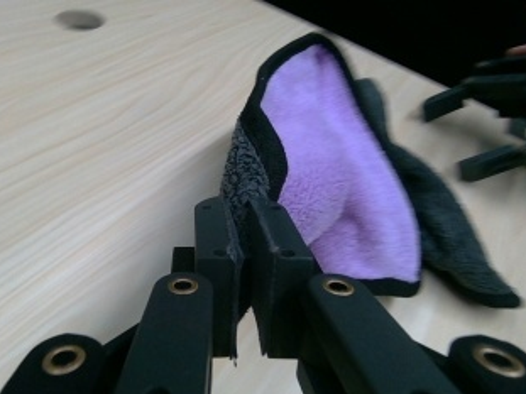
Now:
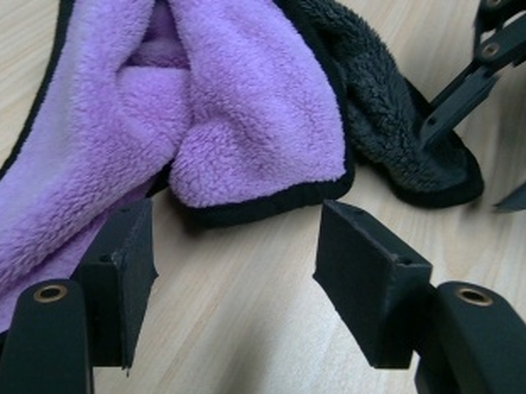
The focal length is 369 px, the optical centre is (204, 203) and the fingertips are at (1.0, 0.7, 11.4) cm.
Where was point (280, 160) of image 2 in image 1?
[381, 258]
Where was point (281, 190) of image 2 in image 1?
[378, 278]
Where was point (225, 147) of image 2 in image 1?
[349, 240]
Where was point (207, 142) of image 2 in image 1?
[338, 234]
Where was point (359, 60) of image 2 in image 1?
[428, 196]
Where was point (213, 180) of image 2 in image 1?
[338, 259]
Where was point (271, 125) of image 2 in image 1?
[383, 234]
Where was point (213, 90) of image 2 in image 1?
[353, 202]
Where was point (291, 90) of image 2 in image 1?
[396, 215]
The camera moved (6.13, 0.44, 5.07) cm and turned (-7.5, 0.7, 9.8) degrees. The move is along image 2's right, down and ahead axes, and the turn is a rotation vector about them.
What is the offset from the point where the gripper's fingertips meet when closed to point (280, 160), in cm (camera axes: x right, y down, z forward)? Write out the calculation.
In image 1: (381, 258)
Lens distortion: small
With the camera's turn undone = (381, 258) rotated by (7.5, -0.7, -9.8) degrees = (377, 179)
Parallax in x = 377 - 280 = 97 px
Pixels from centre = 377 - 204 = 173 px
Depth = (focal length × move right - pixels from centre × move ahead) / parallax = (369 × 6.13 - 173 × 5.07) / 97 = (2261.97 - 877.11) / 97 = 1384.86 / 97 = 14.3 cm
Right of the camera = (x - centre x) × depth / focal length = (280 - 204) × 14.3 / 369 = 2.9 cm
Down from the camera = (y - centre y) × depth / focal length = (160 - 203) × 14.3 / 369 = -1.7 cm
From the fingertips = (right, down, depth) - fingertips = (2.9, -1.7, 14.3) - (1.0, 0.7, 11.4) = (1.9, -2.4, 2.9) cm
Between the fingers? no
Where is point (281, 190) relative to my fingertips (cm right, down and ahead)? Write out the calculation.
In image 1: (378, 278)
Lens distortion: small
With the camera's turn undone = (378, 278) rotated by (7.5, -0.7, -9.8) degrees = (376, 199)
Parallax in x = 376 - 281 = 95 px
Pixels from centre = 376 - 204 = 172 px
Depth = (focal length × move right - pixels from centre × move ahead) / parallax = (369 × 6.13 - 172 × 5.07) / 95 = (2261.97 - 872.04) / 95 = 1389.93 / 95 = 14.6 cm
Right of the camera = (x - centre x) × depth / focal length = (281 - 204) × 14.6 / 369 = 3.0 cm
Down from the camera = (y - centre y) × depth / focal length = (190 - 203) × 14.6 / 369 = -0.5 cm
From the fingertips = (right, down, depth) - fingertips = (3.0, -0.5, 14.6) - (1.0, 0.7, 11.4) = (2.0, -1.2, 3.2) cm
Between the fingers? no
